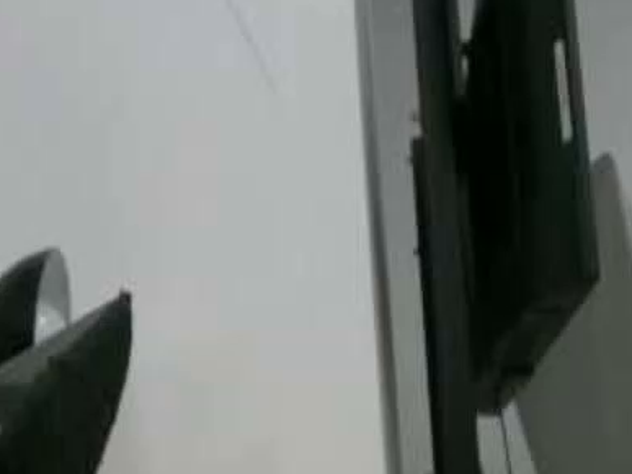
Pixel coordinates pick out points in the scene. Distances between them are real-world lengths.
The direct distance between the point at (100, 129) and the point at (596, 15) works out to 2555 mm.
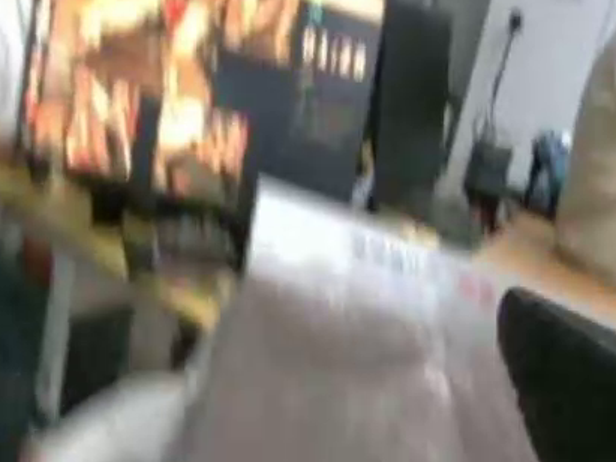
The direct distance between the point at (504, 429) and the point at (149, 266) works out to 945 mm.
